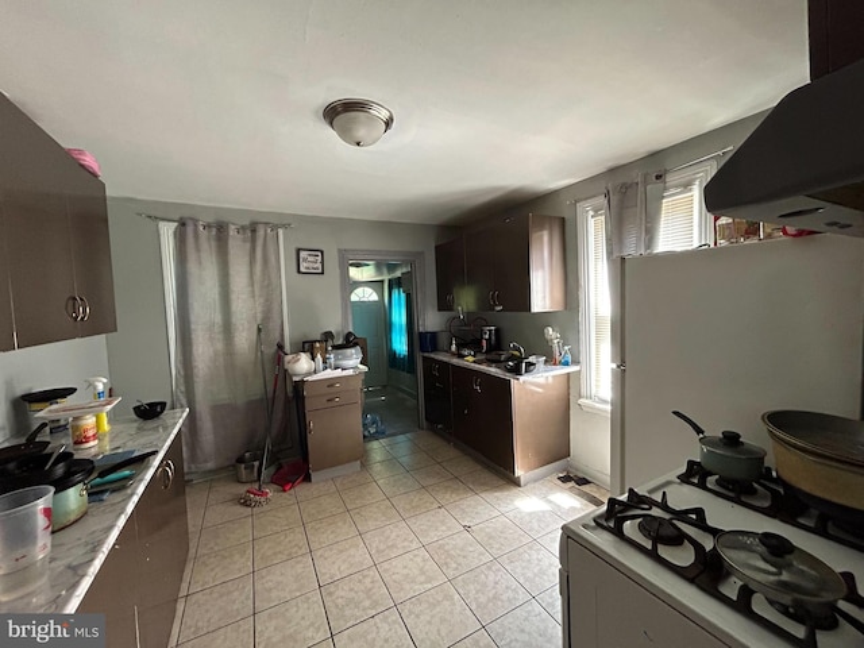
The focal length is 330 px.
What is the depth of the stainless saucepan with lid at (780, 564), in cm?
60.0
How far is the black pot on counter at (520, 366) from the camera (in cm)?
266.3
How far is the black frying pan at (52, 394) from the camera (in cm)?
157.8
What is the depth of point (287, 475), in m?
2.865
